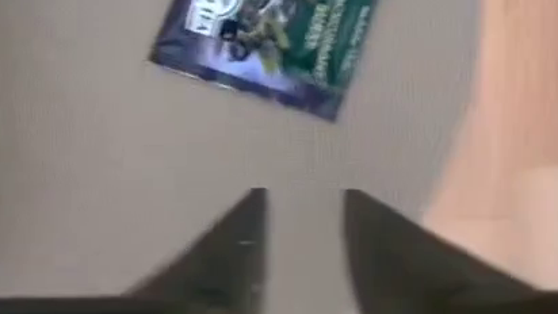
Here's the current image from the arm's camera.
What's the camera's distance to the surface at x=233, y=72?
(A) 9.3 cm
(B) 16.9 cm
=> (B)
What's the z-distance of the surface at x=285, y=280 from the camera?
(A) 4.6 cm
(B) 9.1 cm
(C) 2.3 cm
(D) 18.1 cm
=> (D)
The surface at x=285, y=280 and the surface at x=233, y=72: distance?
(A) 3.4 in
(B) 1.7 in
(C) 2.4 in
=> (A)
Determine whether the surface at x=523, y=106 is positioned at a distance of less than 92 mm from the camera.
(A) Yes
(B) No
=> (B)
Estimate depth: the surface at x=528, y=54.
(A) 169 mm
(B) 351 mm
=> (A)
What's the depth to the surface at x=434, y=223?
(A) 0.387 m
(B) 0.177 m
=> (B)
